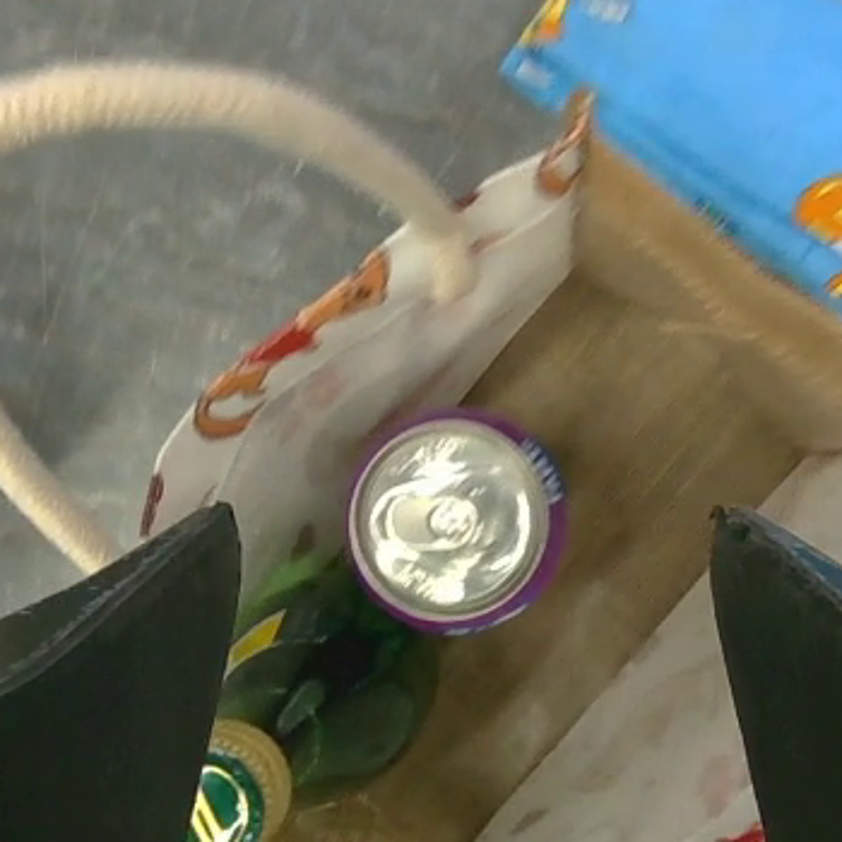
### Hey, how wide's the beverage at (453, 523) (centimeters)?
~6.1 centimeters.

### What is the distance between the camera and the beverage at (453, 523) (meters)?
~0.256 meters.

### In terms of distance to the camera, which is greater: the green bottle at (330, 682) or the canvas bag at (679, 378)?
The canvas bag.

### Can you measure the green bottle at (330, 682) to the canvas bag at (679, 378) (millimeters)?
~188 millimeters.

